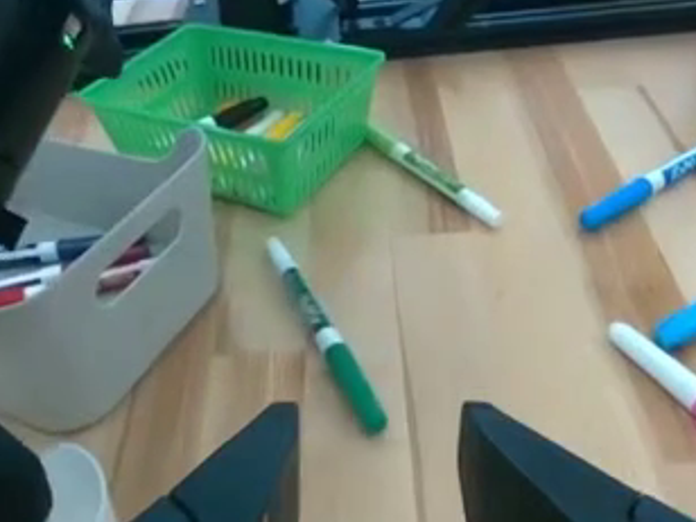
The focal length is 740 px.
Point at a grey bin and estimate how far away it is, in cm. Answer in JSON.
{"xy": [57, 351], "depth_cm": 28.2}
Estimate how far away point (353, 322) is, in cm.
35.0
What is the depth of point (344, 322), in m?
0.351
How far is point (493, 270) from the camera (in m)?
0.366
